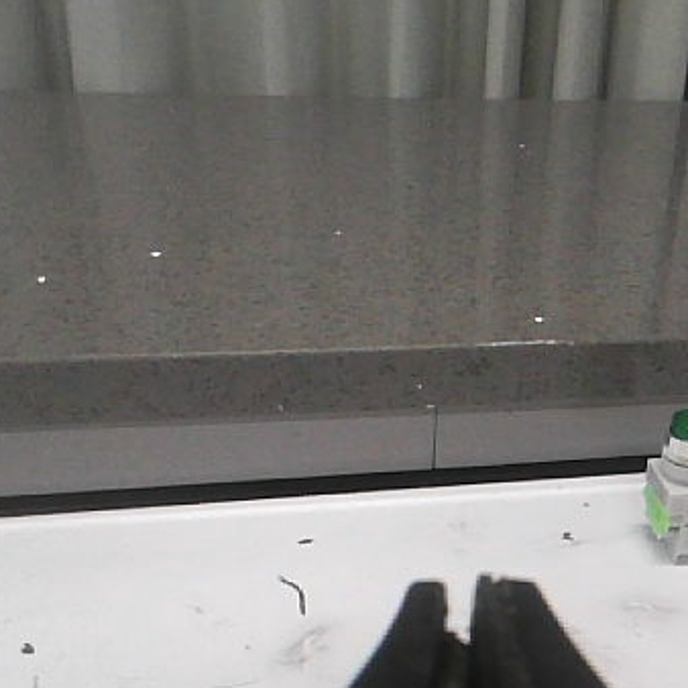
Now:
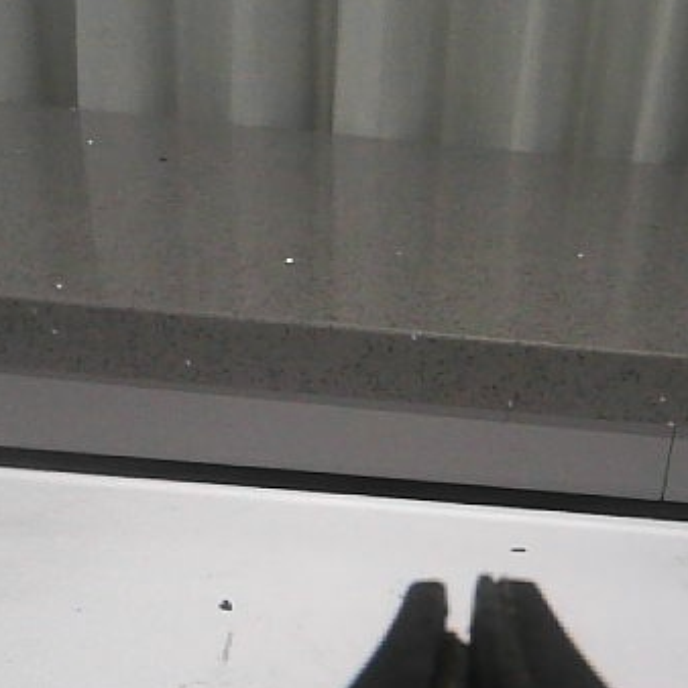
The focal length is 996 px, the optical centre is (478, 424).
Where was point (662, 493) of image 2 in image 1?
[433, 462]
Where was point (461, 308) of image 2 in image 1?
[221, 317]
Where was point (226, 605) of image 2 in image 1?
[28, 648]
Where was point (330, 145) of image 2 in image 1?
[74, 109]
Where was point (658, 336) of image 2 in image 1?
[410, 325]
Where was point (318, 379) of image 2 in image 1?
[88, 409]
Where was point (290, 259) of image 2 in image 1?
[42, 277]
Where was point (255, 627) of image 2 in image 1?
[59, 667]
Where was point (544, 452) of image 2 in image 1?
[320, 444]
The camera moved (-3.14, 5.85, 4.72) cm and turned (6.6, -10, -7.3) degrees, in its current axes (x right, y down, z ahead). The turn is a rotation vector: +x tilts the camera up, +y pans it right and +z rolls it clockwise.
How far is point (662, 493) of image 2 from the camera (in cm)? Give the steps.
Match in image 1: (433, 462)
Lens distortion: small
Without the rotation = (433, 462) rotated by (-6.6, 10, 7.3) degrees = (596, 584)
Disparity in y = 584 - 493 = 91 px
Pixels from centre = 584 - 424 = 160 px
Depth = (focal length * move down - pixels from centre * move ahead) / disparity = (996 * 5.85 - 160 * 4.72) / 91 = (5826.6 - 755.2) / 91 = 5071.4 / 91 = 55.7 cm
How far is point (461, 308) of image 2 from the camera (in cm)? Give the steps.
Match in image 1: (221, 317)
Lens distortion: small
Without the rotation = (221, 317) rotated by (-6.6, 10, 7.3) degrees = (409, 414)
Disparity in y = 414 - 308 = 106 px
Pixels from centre = 414 - 424 = -10 px
Depth = (focal length * move down - pixels from centre * move ahead) / disparity = (996 * 5.85 - (-10) * 4.72) / 106 = (5826.6 - (-47.2)) / 106 = 5873.8 / 106 = 55.4 cm
